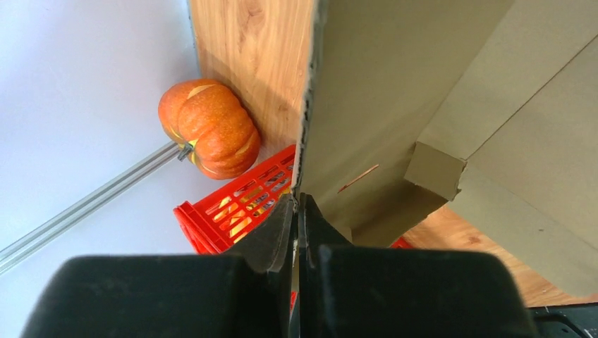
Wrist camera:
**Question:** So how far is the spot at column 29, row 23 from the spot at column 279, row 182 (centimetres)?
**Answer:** 41.3 centimetres

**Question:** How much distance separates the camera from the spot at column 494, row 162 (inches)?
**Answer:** 11.9 inches

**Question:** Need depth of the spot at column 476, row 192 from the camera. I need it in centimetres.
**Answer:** 34.0 centimetres

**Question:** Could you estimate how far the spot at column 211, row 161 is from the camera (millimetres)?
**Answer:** 574 millimetres

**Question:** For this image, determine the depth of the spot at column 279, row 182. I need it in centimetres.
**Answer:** 50.5 centimetres

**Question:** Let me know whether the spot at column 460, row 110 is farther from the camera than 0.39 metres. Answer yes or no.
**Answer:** no

